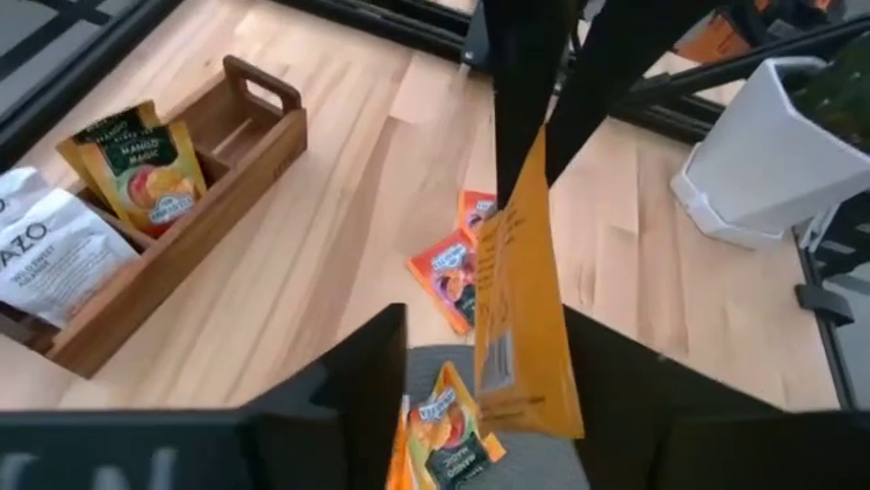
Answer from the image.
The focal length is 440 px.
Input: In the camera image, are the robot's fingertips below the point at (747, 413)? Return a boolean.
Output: False
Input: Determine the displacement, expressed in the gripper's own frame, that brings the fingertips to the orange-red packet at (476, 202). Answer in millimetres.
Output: 24 to the right / 45 down / 308 forward
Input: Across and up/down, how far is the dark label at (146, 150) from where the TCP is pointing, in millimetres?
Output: 213 to the left / 17 up
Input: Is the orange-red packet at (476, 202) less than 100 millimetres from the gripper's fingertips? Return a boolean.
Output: False
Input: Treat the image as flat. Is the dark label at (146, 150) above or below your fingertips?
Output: Above
